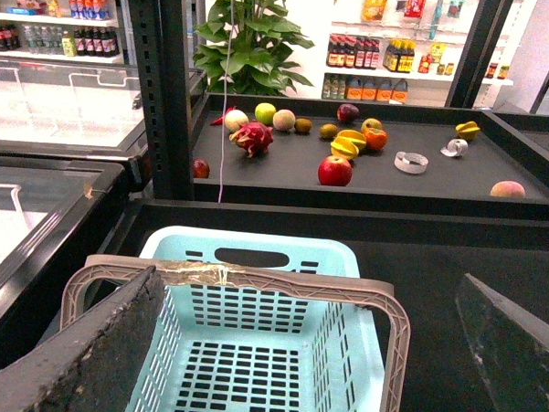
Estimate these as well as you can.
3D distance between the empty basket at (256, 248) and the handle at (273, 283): 247mm
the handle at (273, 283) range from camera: 287mm
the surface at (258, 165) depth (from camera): 1128mm
